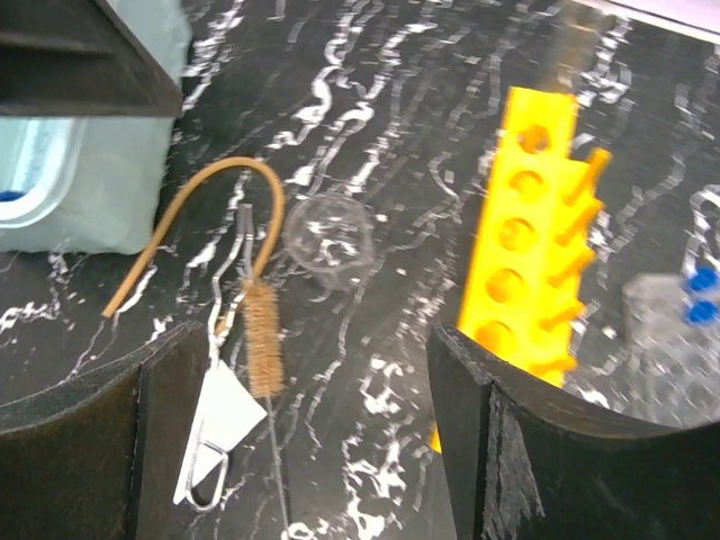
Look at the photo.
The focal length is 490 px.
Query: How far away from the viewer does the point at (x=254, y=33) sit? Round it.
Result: Around 0.47 metres
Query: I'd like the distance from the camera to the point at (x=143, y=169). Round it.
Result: Around 0.40 metres
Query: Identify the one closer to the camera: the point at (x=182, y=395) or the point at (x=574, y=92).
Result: The point at (x=182, y=395)
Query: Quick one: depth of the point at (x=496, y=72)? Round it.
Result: Around 0.42 metres
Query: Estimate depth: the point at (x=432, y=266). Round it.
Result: Around 0.38 metres
